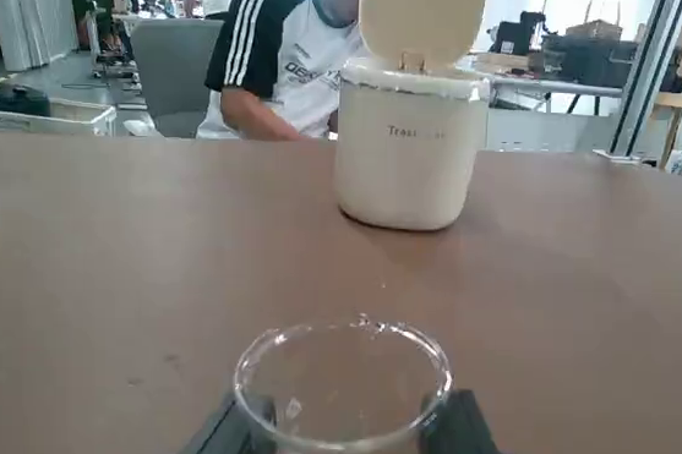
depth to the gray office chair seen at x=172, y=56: 1293 millimetres
